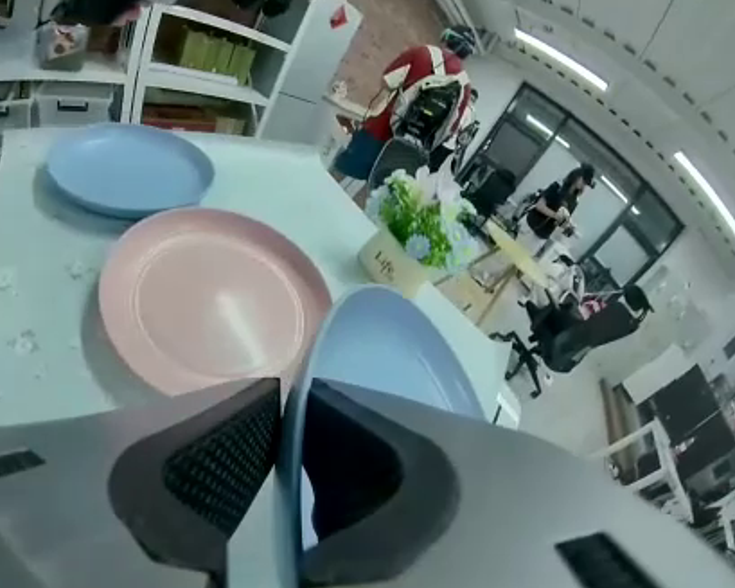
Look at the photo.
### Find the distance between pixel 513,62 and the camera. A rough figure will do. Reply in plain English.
Maybe 11 feet.

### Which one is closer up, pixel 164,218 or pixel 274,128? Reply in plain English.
Pixel 164,218.

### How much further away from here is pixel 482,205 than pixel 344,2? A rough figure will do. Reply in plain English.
10 feet more distance.

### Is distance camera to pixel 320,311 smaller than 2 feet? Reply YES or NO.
YES

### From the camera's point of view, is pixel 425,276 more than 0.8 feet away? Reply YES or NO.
YES

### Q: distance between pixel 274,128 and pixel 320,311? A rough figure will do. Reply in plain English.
The distance is about 7 feet.

